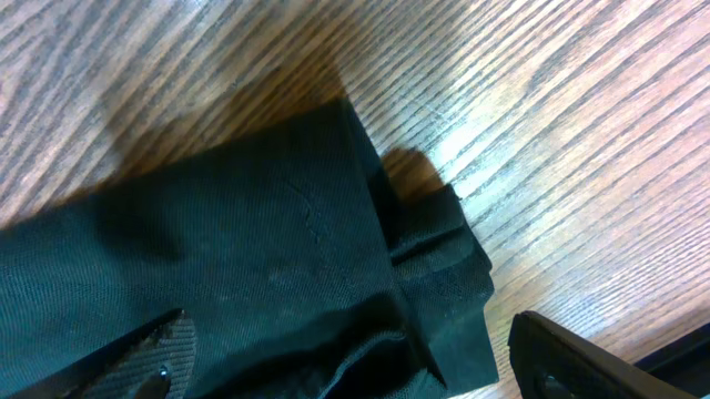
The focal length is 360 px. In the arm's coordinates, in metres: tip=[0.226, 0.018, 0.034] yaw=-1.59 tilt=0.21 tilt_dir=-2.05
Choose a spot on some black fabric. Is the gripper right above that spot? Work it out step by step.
Black fabric: at (262, 237)
Going straight down, the gripper lands at: (337, 271)
Error right in the picture ≈ -0.022 m
Error up in the picture ≈ 0.014 m
Picture right, in the arm's axes = (cos(yaw), sin(yaw)) = (cos(-1.59), sin(-1.59)) = (-0.019, -1.000)
Picture up, in the arm's axes = (-sin(yaw), cos(yaw)) = (1.000, -0.019)
Move = error right × picture right + error up × picture up = -0.022 × (-0.019, -1.000) + 0.014 × (1.000, -0.019) = (0.014, 0.022) m
Target = tip + move = (0.226, 0.018) + (0.014, 0.022) = (0.240, 0.040) m
Length of the move = √(0.014² + 0.022²) = 0.026 m
Lined up (within 0.02 m)? 0.026 ≥ 0.02, so no
